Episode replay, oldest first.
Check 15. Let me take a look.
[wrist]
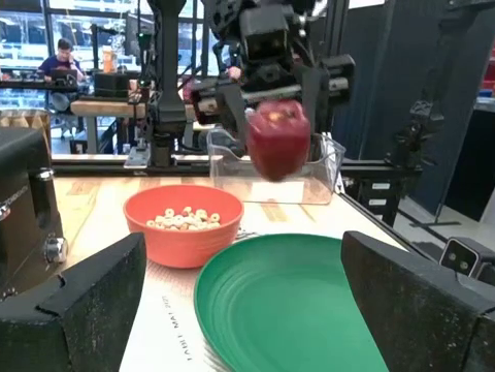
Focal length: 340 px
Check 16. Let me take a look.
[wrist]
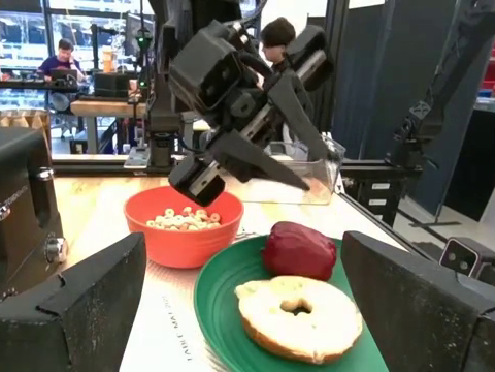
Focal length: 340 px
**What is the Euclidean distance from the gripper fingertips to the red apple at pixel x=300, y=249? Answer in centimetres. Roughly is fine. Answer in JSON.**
{"value_cm": 26}

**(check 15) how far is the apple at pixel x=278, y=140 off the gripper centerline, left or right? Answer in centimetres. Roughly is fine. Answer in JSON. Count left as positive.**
{"left_cm": -4}

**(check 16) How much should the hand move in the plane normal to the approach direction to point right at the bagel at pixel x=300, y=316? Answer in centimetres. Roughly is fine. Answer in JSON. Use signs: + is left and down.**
{"left_cm": -6, "down_cm": 15}

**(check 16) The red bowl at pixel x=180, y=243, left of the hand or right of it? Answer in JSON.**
{"value": "left"}

